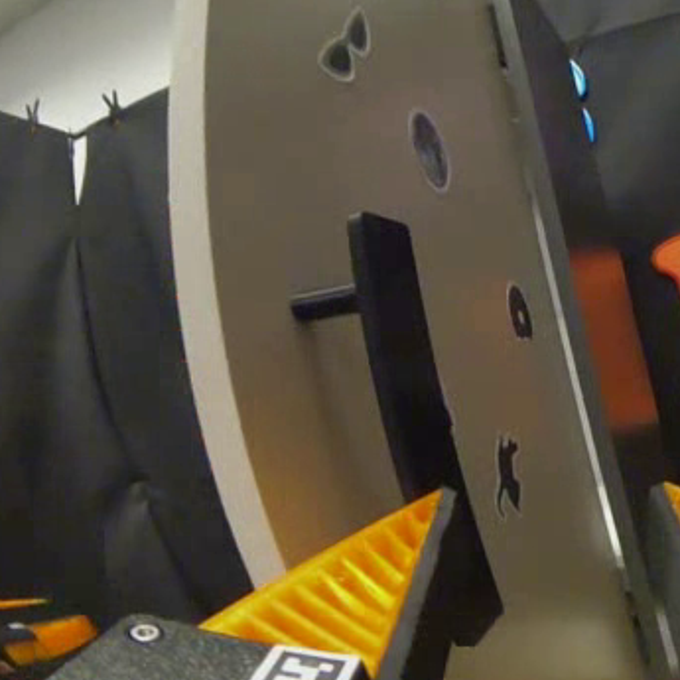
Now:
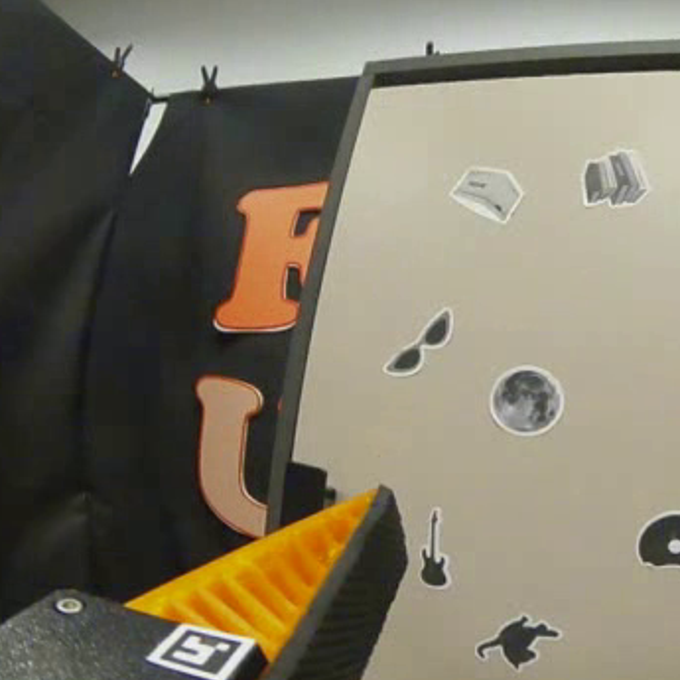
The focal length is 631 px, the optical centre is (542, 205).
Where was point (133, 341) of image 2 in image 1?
[129, 346]
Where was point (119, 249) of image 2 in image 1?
[89, 273]
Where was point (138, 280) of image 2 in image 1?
[113, 292]
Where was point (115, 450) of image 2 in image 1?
[145, 440]
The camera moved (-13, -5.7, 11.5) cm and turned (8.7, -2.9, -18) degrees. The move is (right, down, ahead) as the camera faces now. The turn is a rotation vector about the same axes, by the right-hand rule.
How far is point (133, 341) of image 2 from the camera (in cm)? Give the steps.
Same point in image 1: (129, 346)
Lens distortion: too large to triangulate
Depth by eye ~ 82.8 cm
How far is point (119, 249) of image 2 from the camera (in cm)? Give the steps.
Same point in image 1: (89, 273)
Lens distortion: too large to triangulate
Depth by eye ~ 92.6 cm
